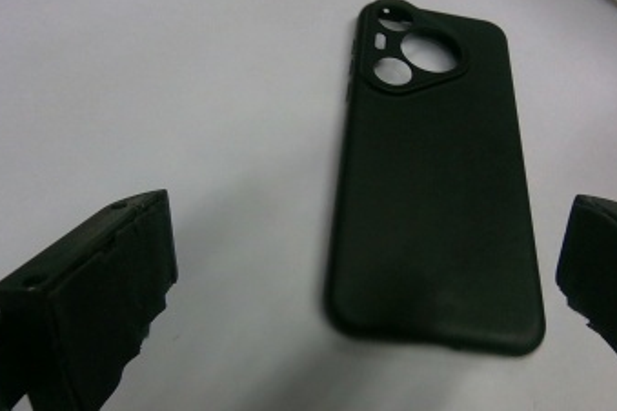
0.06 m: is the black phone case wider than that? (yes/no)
Yes
